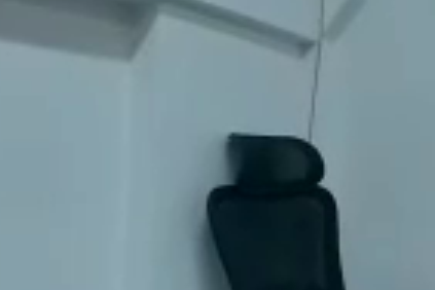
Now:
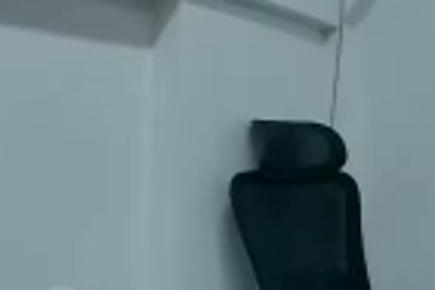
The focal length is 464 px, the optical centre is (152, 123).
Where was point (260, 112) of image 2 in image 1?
[238, 126]
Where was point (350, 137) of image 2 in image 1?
[327, 152]
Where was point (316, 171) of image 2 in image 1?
[293, 186]
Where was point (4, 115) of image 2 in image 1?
out of view
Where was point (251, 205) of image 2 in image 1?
[228, 220]
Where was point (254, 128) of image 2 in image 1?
[232, 142]
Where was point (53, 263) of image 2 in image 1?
[28, 278]
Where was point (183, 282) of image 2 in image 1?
out of view
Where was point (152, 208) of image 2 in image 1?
[128, 222]
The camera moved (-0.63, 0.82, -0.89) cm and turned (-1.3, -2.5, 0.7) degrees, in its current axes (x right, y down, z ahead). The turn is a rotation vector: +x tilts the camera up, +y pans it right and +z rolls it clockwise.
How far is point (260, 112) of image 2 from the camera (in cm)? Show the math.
In image 1: (238, 126)
Lens distortion: small
With the camera's turn undone = (238, 126) rotated by (1.3, 2.5, -0.7) degrees = (259, 114)
Parallax in y = 114 - 112 = 2 px, too small to triangulate
Estimated depth: about 126.8 cm
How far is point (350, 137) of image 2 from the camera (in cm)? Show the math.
In image 1: (327, 152)
Lens distortion: too large to triangulate
Estimated depth: about 146.6 cm
